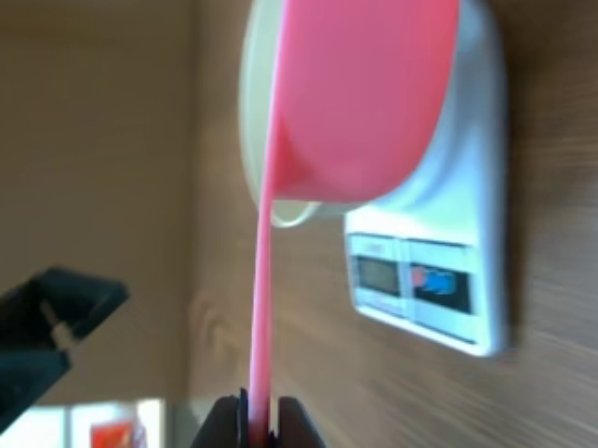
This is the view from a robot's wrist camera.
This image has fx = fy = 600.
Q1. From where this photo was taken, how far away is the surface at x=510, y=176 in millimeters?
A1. That's 328 mm.

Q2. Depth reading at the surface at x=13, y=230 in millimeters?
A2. It's 1036 mm away.

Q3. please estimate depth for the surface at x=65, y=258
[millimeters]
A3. 1071 mm, roughly.

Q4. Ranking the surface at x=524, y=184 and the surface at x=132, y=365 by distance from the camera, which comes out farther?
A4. Farther: the surface at x=132, y=365

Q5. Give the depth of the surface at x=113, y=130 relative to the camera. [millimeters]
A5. Estimated at 1080 mm.

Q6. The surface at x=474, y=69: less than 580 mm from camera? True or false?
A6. True.

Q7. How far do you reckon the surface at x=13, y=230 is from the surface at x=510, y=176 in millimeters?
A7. Best guess: 942 mm.

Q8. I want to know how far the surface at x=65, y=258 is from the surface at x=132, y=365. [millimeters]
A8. Estimated: 242 mm.

